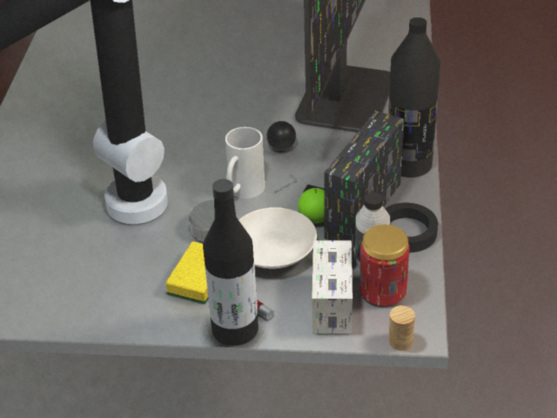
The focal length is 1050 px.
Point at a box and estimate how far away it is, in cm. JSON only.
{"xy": [332, 287], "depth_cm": 166.3}
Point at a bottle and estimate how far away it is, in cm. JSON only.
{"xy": [415, 97], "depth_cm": 187.2}
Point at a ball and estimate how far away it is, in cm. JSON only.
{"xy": [281, 136], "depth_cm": 202.7}
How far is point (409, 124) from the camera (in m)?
1.913
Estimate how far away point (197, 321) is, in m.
1.728
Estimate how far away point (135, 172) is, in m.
1.841
